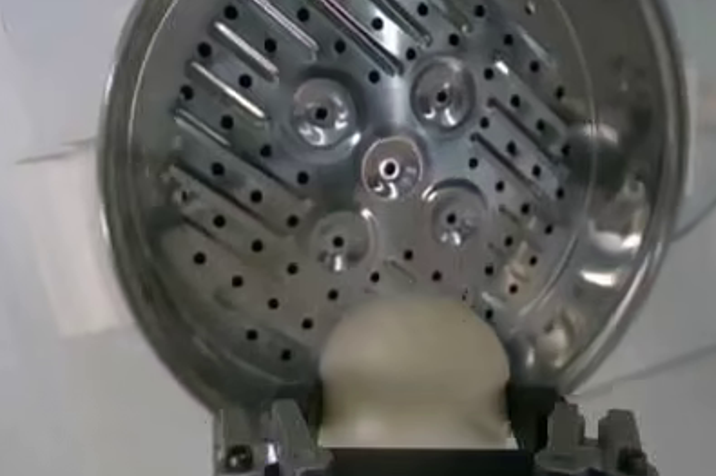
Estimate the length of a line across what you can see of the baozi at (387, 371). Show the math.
Real size: about 7.4 cm
Edges: (319, 371), (508, 371)
Size in the image = 508 - 319 = 189 px
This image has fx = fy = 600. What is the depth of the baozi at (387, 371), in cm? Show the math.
Depth = focal length * real size / size in the image = 600 * 7.4 / 189 = 23.5 cm
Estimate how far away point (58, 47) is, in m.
0.397
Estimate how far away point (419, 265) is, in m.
0.361
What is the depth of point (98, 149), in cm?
23.1
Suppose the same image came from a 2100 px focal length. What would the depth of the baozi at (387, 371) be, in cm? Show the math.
Depth = focal length * real size / size in the image = 2100 * 7.4 / 189 = 82.2 cm
